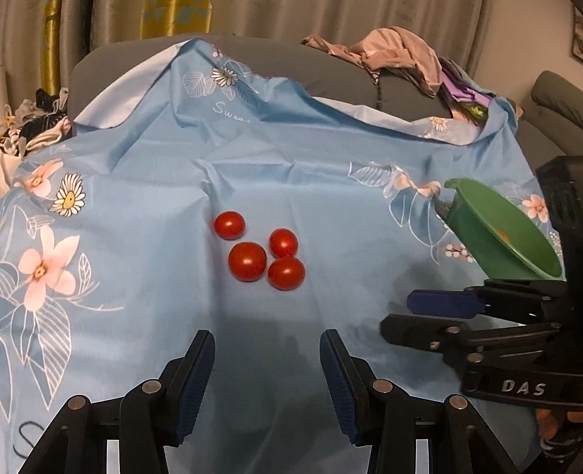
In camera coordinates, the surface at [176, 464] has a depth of 9 centimetres.
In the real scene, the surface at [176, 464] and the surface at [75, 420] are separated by 9 centimetres, point to point.
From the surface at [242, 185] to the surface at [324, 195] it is 10 centimetres.
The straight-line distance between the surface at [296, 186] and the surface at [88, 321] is 27 centimetres.
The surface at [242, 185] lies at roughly 31 centimetres from the camera.
